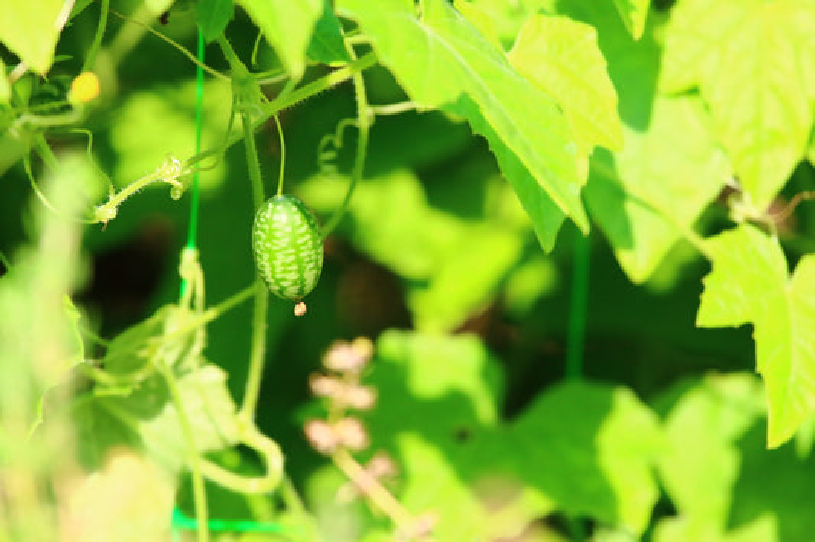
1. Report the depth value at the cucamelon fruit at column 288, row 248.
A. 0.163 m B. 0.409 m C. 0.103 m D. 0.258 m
B
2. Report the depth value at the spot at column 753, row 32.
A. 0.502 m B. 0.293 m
A
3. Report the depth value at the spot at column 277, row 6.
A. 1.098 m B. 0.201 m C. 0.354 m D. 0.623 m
C
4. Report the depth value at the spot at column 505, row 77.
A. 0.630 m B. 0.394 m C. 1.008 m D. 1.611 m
B
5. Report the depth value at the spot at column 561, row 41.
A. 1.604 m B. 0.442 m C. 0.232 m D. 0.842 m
B
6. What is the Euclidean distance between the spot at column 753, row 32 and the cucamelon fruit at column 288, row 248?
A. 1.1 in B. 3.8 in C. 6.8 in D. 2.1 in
C
